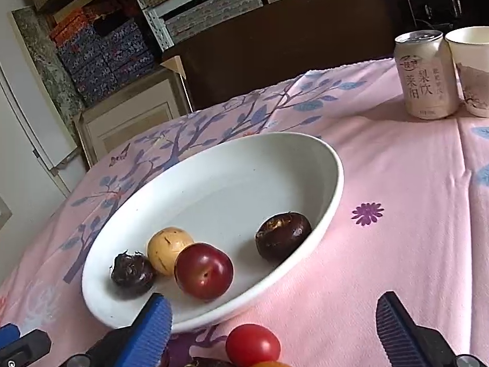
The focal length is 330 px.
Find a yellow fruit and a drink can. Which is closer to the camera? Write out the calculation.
Yellow fruit: pixel (165, 245), depth ≈ 25.5 cm
Drink can: pixel (425, 75), depth ≈ 29.2 cm
Depths: 25.5 < 29.2
Closer: yellow fruit
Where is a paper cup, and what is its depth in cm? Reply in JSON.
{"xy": [482, 73], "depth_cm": 25.3}
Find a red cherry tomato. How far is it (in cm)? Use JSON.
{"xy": [252, 344], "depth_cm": 17.6}
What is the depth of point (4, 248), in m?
1.006
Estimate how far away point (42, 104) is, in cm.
123.0
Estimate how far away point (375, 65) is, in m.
0.501
